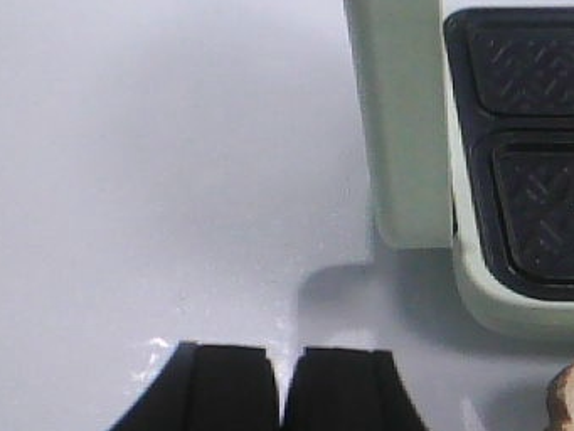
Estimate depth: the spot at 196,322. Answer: ~44.1 cm
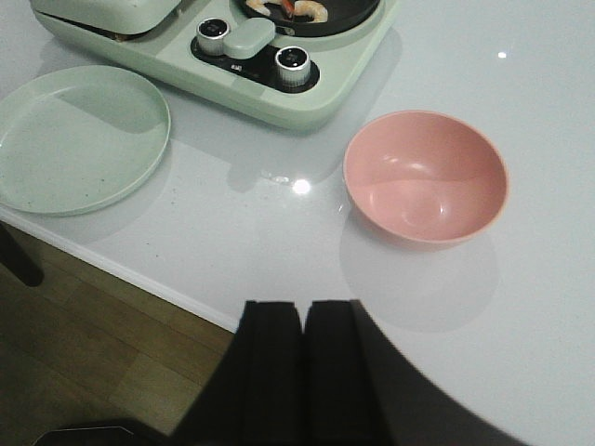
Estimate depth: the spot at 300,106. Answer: ~41.5 cm
